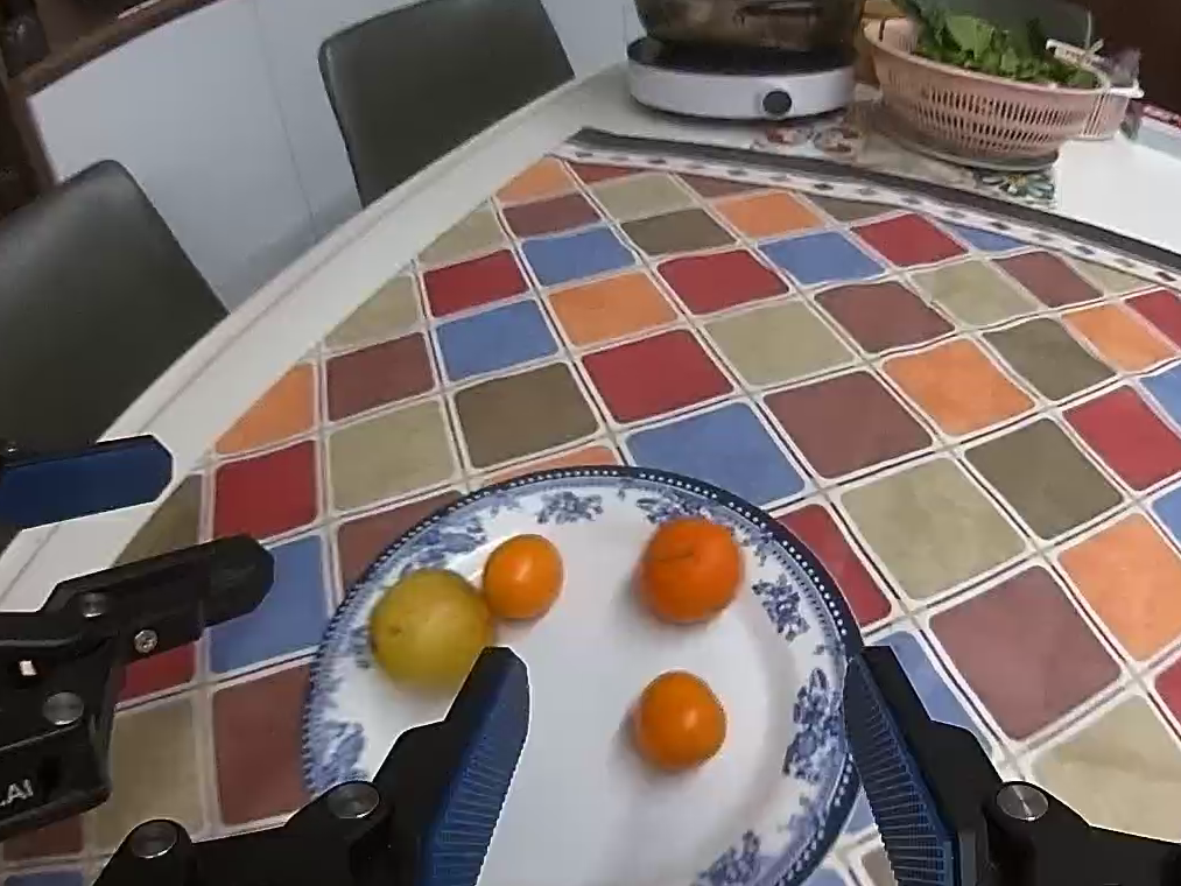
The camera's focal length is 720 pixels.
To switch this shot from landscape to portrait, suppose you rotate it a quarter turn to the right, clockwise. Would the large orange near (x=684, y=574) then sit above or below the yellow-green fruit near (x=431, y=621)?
below
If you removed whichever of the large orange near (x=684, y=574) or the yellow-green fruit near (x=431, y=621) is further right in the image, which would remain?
the yellow-green fruit
